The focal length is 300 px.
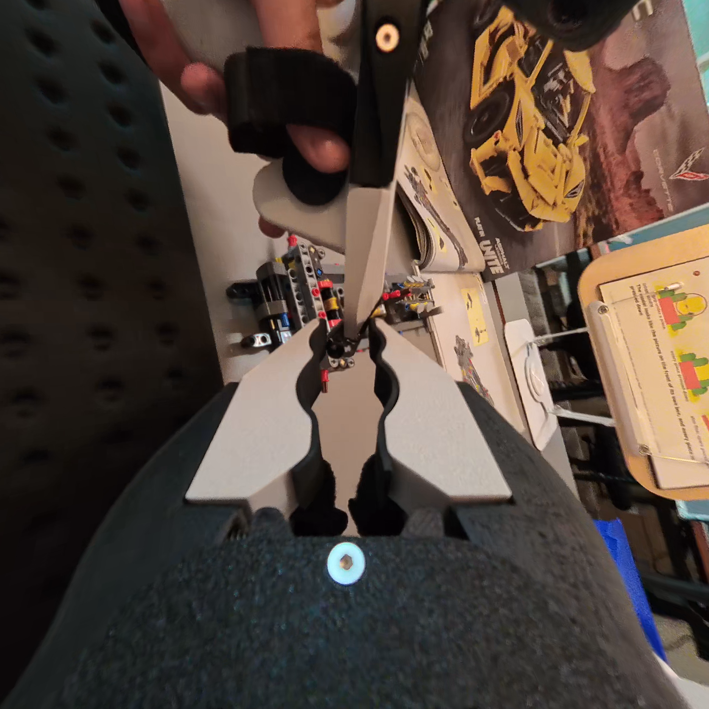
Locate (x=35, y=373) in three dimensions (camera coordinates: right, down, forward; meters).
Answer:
(-0.116, 0.007, 0.110)

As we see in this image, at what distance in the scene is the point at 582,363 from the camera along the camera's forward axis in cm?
192.3

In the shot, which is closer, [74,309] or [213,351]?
[74,309]

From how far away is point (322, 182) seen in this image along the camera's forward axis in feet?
0.391

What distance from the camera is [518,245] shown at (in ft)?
1.501

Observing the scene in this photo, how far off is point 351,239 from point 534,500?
0.100 m

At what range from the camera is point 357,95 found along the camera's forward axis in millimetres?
96

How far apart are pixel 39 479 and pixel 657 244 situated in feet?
2.052

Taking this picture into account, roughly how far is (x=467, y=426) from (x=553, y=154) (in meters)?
0.484

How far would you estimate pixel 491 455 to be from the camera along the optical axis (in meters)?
0.072

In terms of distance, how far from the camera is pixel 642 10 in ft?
1.052

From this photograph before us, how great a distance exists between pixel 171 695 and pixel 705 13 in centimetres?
490.9

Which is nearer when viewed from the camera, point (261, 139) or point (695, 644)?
point (261, 139)

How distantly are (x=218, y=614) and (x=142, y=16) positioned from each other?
0.178 m

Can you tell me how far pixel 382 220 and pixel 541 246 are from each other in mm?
431

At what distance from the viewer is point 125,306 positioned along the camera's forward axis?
0.133m

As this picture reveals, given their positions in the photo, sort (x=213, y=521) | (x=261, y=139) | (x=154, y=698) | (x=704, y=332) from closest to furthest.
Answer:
1. (x=154, y=698)
2. (x=213, y=521)
3. (x=261, y=139)
4. (x=704, y=332)

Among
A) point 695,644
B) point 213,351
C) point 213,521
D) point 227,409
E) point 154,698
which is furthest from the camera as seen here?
point 695,644

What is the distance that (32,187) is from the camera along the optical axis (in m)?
0.119

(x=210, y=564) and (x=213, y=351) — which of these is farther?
(x=213, y=351)

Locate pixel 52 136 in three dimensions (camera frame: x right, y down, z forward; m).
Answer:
(-0.126, -0.091, 0.126)

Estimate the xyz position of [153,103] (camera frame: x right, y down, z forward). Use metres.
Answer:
(-0.106, -0.133, 0.160)

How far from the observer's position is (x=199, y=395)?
0.484 feet
